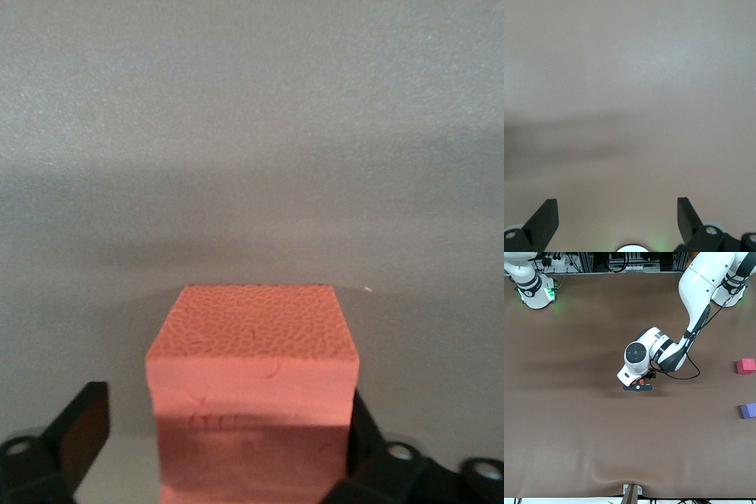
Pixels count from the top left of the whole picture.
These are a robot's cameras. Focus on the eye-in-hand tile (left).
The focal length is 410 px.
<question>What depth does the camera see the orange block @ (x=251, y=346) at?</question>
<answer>Somewhere near 10.9 cm.</answer>
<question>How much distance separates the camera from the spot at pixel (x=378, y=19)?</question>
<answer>Its depth is about 13.8 cm.</answer>
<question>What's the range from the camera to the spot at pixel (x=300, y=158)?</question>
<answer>About 15.0 cm.</answer>
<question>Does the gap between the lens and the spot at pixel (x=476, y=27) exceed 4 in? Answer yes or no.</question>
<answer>Yes.</answer>
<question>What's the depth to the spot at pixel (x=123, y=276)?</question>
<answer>About 16.6 cm.</answer>
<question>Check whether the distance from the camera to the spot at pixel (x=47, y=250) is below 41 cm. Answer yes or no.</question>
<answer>Yes.</answer>
